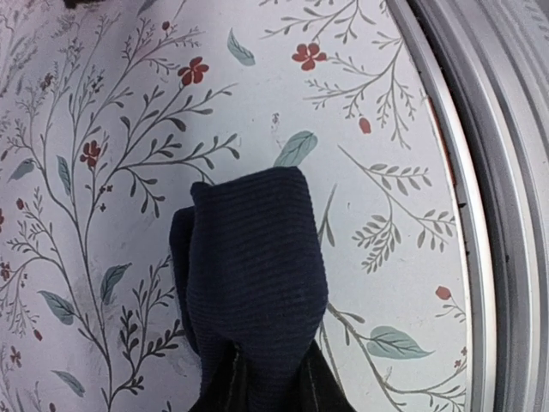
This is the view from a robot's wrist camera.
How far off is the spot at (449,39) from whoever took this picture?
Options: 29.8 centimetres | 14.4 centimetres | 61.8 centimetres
14.4 centimetres
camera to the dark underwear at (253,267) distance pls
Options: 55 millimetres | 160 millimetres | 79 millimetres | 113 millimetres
79 millimetres
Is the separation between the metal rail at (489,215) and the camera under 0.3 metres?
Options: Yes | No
Yes
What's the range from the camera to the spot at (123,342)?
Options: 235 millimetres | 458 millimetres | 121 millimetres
121 millimetres
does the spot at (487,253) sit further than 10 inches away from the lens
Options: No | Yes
No
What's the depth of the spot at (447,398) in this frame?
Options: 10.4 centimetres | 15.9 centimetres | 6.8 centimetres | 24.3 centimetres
10.4 centimetres
